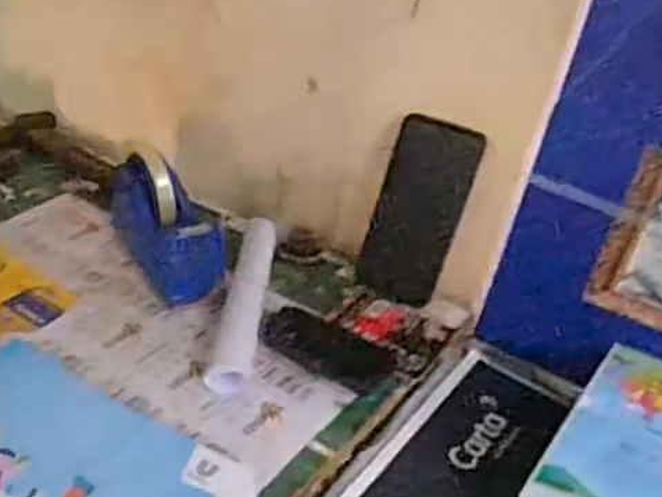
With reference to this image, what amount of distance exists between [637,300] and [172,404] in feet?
1.34

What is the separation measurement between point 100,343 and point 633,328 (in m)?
0.47

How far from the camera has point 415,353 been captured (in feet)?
2.39

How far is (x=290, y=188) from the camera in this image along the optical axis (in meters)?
0.85

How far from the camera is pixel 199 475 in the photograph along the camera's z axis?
21.60 inches

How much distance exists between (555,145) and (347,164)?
0.19 meters

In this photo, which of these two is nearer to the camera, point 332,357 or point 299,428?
point 299,428

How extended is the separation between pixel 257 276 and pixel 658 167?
347mm

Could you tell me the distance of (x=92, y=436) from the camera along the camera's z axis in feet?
1.84

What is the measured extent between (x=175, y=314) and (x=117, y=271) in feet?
0.31

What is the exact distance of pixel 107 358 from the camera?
670mm

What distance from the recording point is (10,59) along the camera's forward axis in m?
1.07

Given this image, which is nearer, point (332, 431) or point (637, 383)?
point (332, 431)

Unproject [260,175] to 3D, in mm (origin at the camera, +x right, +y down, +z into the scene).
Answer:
(-78, -79, 867)

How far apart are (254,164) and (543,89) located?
0.29 metres

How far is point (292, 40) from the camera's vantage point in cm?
82.1

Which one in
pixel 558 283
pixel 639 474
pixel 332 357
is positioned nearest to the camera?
pixel 639 474

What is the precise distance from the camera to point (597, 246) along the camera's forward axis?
2.461 feet

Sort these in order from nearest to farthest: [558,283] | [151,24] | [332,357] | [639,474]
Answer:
[639,474] → [332,357] → [558,283] → [151,24]

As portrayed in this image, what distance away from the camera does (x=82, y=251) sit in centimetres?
81.2

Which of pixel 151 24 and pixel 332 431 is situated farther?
pixel 151 24

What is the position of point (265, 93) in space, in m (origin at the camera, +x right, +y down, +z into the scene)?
(-0.070, -0.162, 0.846)

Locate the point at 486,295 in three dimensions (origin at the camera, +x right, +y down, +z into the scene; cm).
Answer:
(14.5, 4.6, 81.3)
